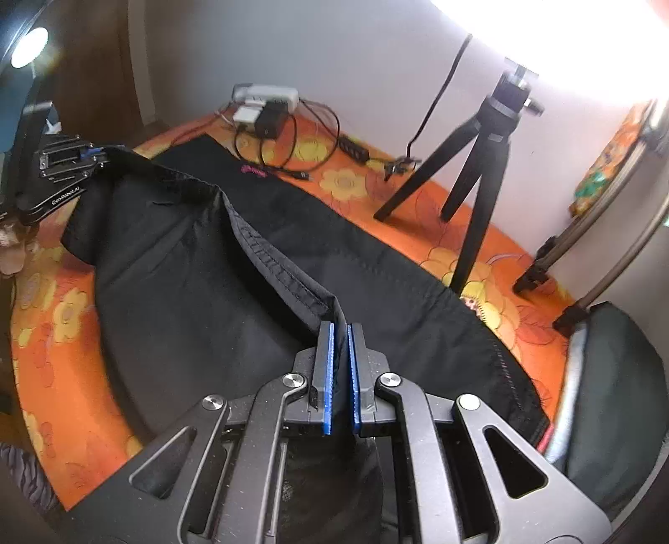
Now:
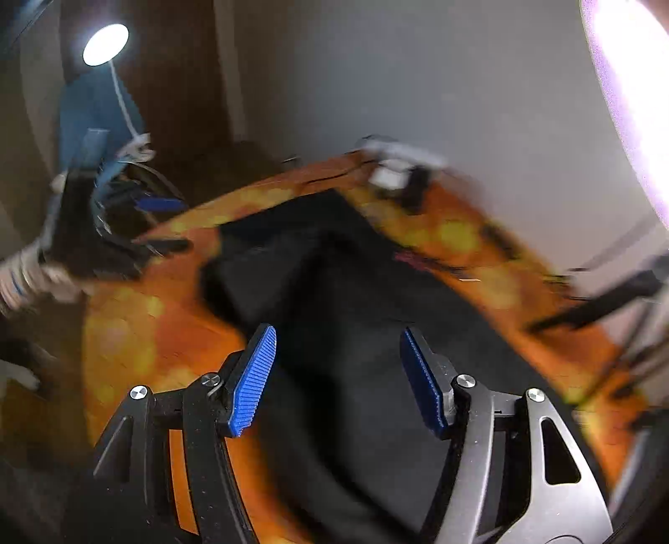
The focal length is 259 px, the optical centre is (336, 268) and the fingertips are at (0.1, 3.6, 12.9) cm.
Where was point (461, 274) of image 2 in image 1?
[308, 175]
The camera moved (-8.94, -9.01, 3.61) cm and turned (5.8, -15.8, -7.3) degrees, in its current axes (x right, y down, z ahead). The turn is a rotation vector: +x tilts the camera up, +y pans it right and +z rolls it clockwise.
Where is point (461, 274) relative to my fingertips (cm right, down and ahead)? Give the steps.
In image 1: (308, 175)
Lens distortion: too large to triangulate
Depth ~ 28.4 cm
Right of the camera ~ 14.9 cm
Down from the camera ~ 0.7 cm
Offset = (right, down, depth) - fingertips = (14.9, 0.7, 28.4) - (0.1, 3.6, 12.9) = (14.8, -2.9, 15.5) cm
Would the fingertips close on that exact spot? no
